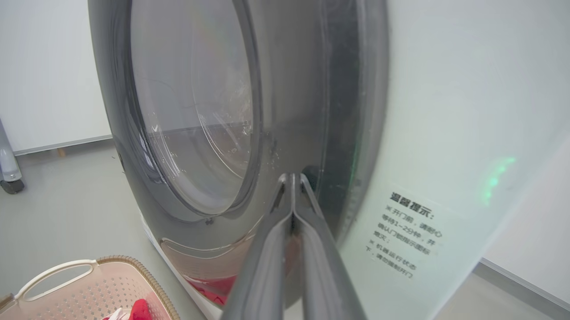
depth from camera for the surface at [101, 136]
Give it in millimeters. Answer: 1015
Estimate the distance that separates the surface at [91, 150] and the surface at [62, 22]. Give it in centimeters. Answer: 48.9
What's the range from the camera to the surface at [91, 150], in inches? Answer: 35.7
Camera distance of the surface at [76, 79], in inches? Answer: 33.9
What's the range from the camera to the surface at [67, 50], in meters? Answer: 0.799
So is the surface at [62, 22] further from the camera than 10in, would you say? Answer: Yes.
